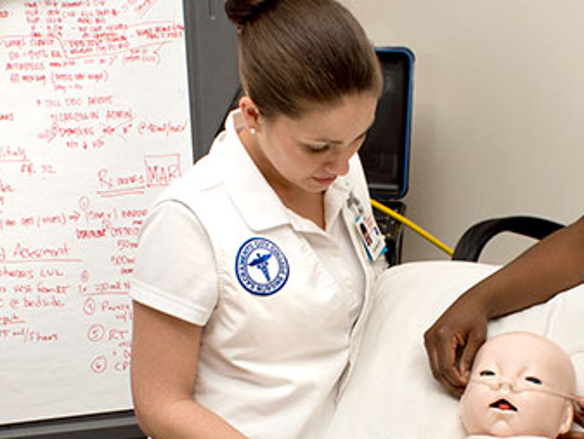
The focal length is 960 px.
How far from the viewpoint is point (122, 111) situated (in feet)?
5.57

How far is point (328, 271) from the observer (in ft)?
4.27

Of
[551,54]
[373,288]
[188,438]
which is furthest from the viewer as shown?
[551,54]

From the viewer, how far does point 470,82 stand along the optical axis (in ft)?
8.70

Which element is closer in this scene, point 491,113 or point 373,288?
point 373,288

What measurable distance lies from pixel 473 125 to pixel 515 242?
1.12 ft

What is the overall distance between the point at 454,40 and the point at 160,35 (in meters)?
1.17

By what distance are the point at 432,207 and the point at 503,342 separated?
154 cm

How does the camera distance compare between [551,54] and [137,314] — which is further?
[551,54]

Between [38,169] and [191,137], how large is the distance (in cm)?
28

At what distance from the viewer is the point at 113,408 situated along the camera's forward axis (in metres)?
1.71

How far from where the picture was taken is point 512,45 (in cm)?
251

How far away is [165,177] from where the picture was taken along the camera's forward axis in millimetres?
1734

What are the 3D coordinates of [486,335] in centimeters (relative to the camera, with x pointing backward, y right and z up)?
(-144, 29, -17)

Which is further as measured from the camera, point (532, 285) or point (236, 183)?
point (532, 285)

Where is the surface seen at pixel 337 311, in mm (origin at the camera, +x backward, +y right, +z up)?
(-1282, 60, -122)

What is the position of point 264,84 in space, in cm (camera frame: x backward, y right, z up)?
(-117, -3, 16)

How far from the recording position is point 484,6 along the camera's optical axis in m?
2.55

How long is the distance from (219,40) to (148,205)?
1.07 feet

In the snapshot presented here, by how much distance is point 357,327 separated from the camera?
1.38 meters

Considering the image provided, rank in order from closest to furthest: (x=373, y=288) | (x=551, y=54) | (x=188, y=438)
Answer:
(x=188, y=438) < (x=373, y=288) < (x=551, y=54)

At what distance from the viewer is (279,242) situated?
1240 mm

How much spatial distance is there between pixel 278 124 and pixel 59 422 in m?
0.78
